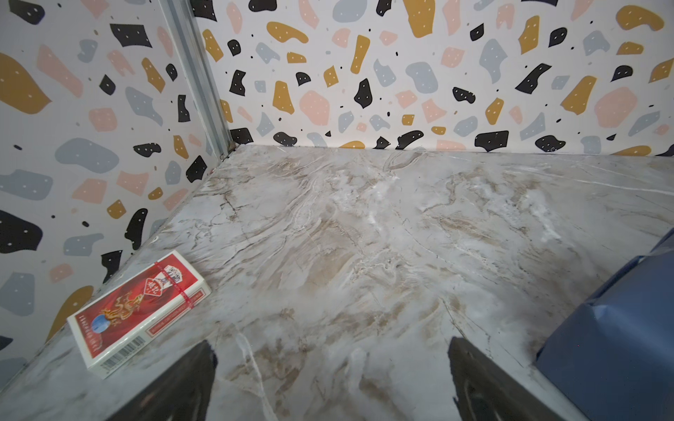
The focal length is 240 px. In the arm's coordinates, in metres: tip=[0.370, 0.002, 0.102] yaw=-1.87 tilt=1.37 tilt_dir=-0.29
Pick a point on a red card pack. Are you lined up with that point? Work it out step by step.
Red card pack: at (140, 313)
Going straight down, the gripper lands: below the picture
Offset right in the picture ≈ -0.157 m
Offset up in the picture ≈ 0.067 m
Picture right, in the arm's axes = (cos(yaw), sin(yaw)) = (cos(-1.87), sin(-1.87)) = (-0.295, -0.956)
Picture up, in the arm's axes = (-sin(yaw), cos(yaw)) = (0.956, -0.295)
Move = offset right · picture right + offset up · picture up = -0.157 · (-0.295, -0.956) + 0.067 · (0.956, -0.295) = (0.110, 0.130) m
New position = tip + move = (0.370, 0.002) + (0.110, 0.130) = (0.480, 0.132) m
Length of the move = √(0.110² + 0.130²) = 0.170 m
Lined up (within 0.02 m)? 0.170 ≥ 0.02, so no
